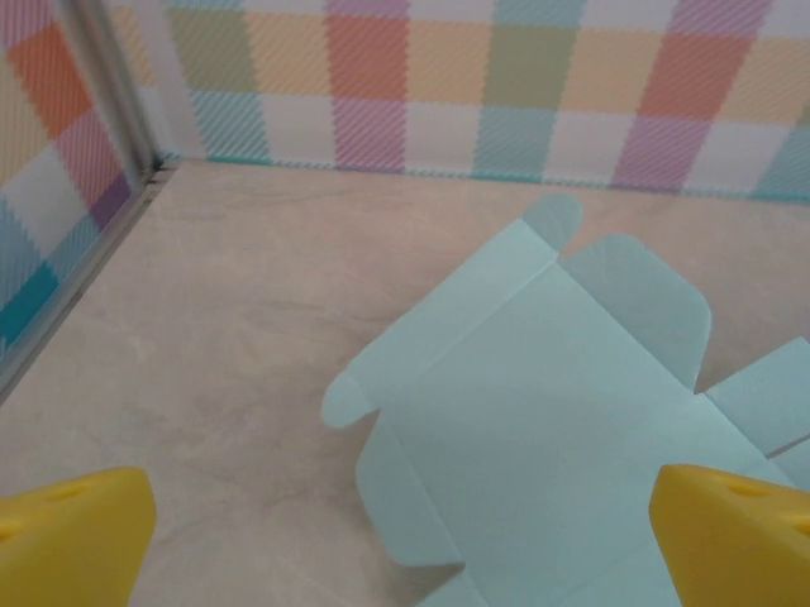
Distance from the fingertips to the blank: 17.9 cm.
